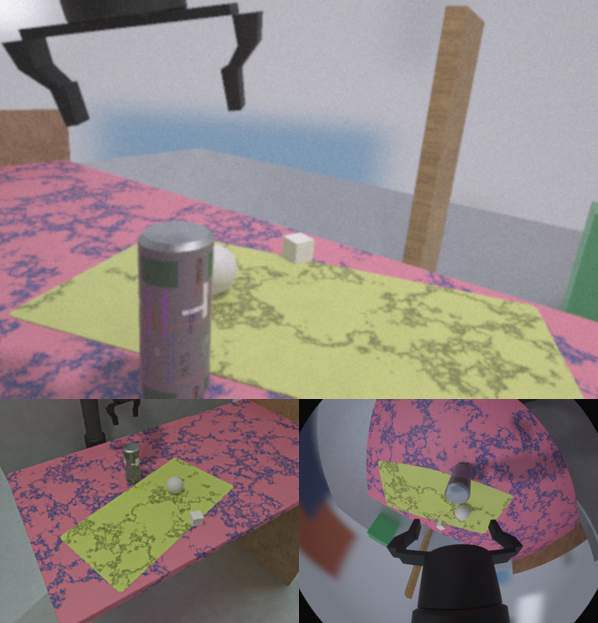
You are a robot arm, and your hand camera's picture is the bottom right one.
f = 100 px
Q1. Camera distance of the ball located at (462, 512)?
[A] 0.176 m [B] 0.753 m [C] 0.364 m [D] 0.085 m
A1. [C] 0.364 m

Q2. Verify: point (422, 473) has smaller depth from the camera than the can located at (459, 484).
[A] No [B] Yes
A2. [A] No

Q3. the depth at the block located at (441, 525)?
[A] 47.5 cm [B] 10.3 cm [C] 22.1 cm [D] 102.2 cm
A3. [A] 47.5 cm

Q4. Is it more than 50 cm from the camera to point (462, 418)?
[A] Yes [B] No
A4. [B] No

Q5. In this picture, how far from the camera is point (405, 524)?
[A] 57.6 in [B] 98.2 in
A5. [B] 98.2 in

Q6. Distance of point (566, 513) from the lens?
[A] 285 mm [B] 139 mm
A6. [A] 285 mm

